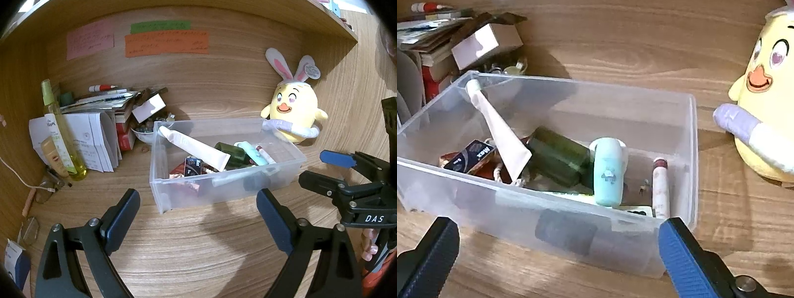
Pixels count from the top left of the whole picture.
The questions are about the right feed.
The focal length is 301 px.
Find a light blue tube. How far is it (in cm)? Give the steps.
Location: (607, 177)
Edges: (593, 173), (625, 171)
Size in the image = √((625 − 593)² + (173 − 171)²) = 32 px
Real size ≈ 2.7 cm
Distance from the camera = focal length × real size / size in the image = 301 × 2.7 / 32 = 25.4 cm
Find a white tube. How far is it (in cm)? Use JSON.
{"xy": [499, 128], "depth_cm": 27.9}
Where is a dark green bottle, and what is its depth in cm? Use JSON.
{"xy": [560, 152], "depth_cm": 26.3}
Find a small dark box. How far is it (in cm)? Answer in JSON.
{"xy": [470, 157], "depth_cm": 27.4}
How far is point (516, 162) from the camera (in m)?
0.262
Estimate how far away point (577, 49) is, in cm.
40.1
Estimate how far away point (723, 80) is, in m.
0.346
